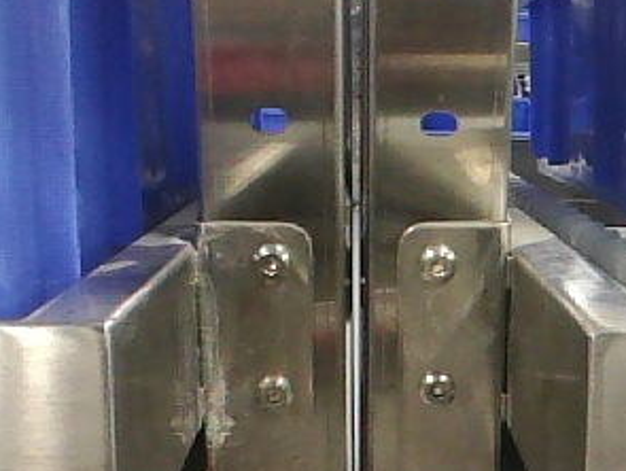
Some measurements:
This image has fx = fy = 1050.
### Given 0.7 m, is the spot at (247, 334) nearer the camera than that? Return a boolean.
True

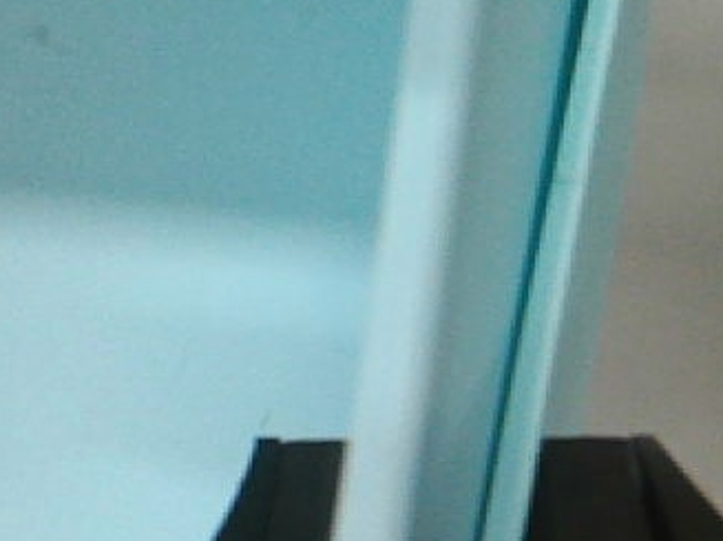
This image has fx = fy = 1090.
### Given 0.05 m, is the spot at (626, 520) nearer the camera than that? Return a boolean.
False

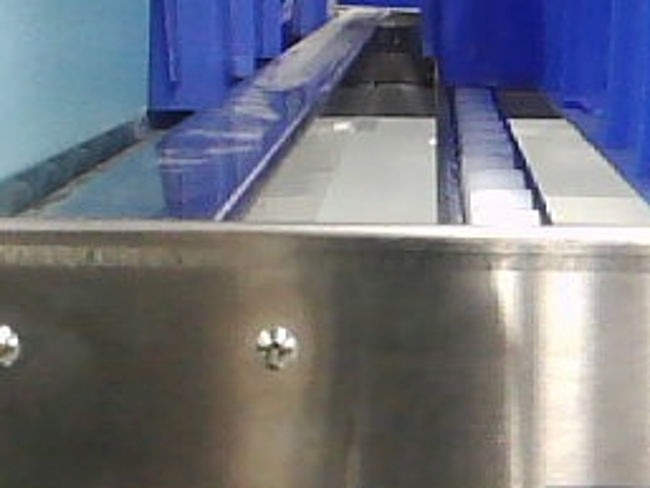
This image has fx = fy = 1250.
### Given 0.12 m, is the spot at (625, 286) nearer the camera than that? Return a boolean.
False

